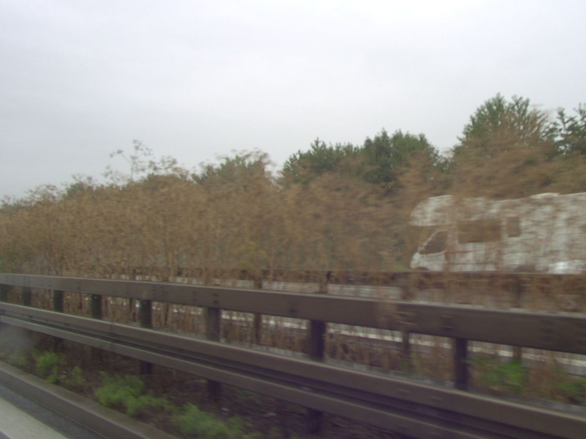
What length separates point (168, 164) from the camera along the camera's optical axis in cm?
688

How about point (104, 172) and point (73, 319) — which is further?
point (73, 319)

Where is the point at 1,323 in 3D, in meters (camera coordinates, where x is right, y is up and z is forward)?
(-5.85, -2.07, 11.35)

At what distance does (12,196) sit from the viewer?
459 inches

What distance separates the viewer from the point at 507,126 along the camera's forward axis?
129 inches

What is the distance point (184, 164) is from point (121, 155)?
274 cm

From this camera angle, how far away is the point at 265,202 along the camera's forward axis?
6358mm

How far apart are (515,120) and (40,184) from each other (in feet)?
29.7

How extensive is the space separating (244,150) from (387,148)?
114ft

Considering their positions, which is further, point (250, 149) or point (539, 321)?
point (250, 149)

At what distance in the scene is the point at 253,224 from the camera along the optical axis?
6222 millimetres

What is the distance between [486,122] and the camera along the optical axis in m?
3.38

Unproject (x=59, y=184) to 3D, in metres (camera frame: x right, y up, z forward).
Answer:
(-4.91, 0.72, 11.94)

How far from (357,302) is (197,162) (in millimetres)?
2425

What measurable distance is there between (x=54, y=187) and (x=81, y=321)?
2.85m

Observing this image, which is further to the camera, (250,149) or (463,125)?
(250,149)

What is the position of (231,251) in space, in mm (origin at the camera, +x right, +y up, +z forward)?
(-721, -385, 6443)

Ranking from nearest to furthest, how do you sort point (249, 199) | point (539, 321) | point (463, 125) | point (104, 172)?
point (539, 321)
point (463, 125)
point (249, 199)
point (104, 172)

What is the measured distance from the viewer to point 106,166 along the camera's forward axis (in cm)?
885

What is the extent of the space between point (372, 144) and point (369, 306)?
37517mm

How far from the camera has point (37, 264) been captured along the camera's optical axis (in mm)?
11768

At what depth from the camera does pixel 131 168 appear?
919cm

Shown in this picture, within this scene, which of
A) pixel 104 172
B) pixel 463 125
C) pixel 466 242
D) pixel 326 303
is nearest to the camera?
pixel 463 125
